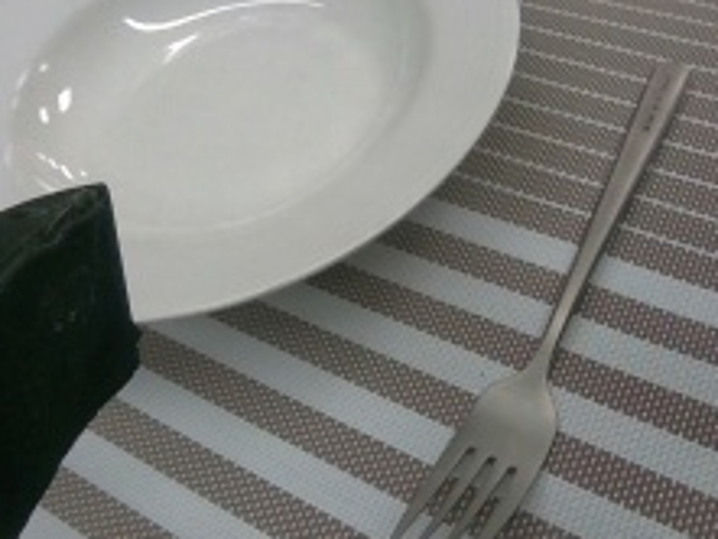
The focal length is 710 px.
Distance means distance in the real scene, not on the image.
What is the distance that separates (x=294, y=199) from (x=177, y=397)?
69mm

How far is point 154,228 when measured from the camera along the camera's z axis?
9.38 inches

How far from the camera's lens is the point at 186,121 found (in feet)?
0.89

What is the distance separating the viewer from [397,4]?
257mm

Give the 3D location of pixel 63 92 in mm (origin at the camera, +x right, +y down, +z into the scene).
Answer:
(-112, -68, 276)

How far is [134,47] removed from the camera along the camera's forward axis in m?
0.29

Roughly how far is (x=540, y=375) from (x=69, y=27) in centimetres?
22.5

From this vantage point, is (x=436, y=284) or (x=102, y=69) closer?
(x=436, y=284)

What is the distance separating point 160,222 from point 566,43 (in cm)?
16.3

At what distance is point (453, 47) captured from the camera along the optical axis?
0.23 metres

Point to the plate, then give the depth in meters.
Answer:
[209,76], 0.280 meters

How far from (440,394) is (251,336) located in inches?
2.43

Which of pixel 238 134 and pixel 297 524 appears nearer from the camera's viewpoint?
pixel 297 524

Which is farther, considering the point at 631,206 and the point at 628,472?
the point at 631,206

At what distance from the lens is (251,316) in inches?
8.90

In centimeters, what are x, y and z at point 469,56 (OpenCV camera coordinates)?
(3.6, -6.8, 22.1)

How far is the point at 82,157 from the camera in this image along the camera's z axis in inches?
10.48

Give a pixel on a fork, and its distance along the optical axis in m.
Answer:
[592,232], 0.210 m

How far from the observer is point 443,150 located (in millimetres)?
201
